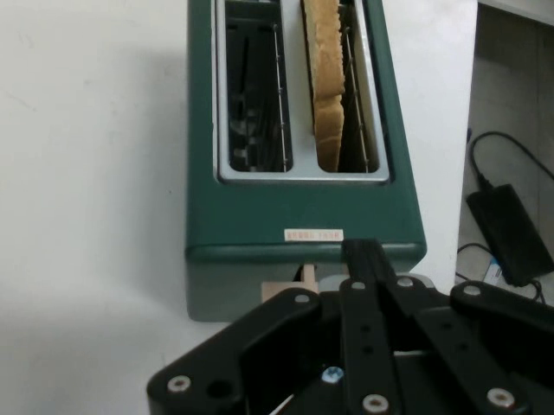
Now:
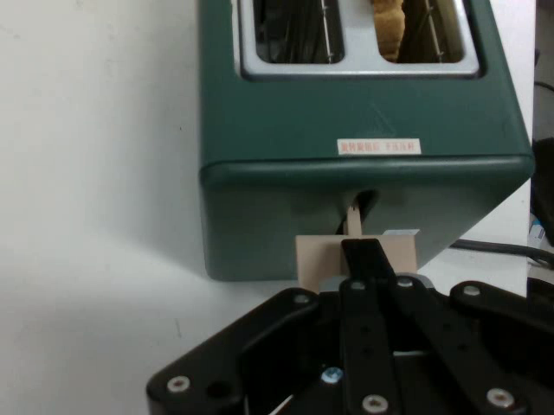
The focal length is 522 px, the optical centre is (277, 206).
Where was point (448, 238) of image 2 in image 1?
hidden
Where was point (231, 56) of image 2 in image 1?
[211, 164]
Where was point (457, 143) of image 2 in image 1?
[370, 233]
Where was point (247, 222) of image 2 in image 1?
[219, 283]
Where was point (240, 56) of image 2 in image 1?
[217, 165]
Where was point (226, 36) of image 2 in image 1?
[208, 149]
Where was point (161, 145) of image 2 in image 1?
[153, 205]
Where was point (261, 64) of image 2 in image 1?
[232, 171]
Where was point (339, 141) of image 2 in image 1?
[286, 230]
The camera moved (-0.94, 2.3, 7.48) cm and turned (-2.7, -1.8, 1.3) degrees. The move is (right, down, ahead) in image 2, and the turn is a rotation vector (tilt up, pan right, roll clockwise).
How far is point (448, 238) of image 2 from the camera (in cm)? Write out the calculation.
Match in image 1: hidden, so can't triangulate
Estimated depth ≈ 25.9 cm
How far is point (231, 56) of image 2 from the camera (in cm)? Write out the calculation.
Match in image 1: (211, 164)
Lens distortion: small
Corrected for the turn = (211, 164) rotated by (2.7, 1.8, -1.3) degrees = (226, 141)
Parallax in y = 141 - 56 = 85 px
Pixels from centre = 141 - 206 = -65 px
Depth = (focal length · move down - pixels from centre · move ahead) / parallax = (522 · 2.3 - (-65) · 7.48) / 85 = (1200.6 - (-486.2)) / 85 = 1686.8 / 85 = 19.8 cm
